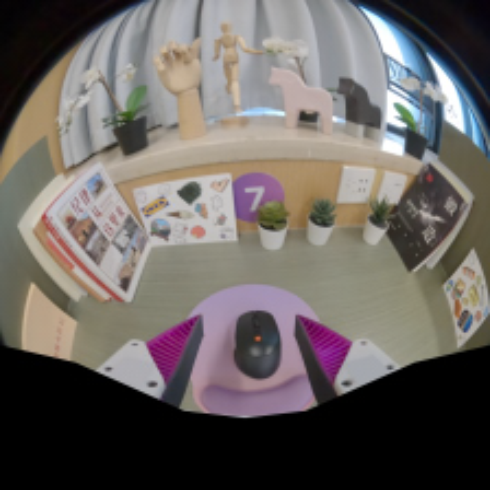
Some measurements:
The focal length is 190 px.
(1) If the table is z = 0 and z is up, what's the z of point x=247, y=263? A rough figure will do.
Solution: ~0 centimeters
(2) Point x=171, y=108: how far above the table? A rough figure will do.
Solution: ~29 centimeters
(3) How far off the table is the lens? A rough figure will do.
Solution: ~30 centimeters
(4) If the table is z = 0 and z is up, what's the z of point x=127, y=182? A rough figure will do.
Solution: ~17 centimeters
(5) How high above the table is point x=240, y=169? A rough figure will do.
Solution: ~16 centimeters
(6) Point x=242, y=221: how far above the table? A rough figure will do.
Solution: ~4 centimeters
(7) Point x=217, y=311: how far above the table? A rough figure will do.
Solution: ~0 centimeters
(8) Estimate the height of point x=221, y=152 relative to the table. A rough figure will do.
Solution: ~19 centimeters
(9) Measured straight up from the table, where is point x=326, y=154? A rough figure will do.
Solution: ~19 centimeters
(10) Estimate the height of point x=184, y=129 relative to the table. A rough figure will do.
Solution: ~24 centimeters
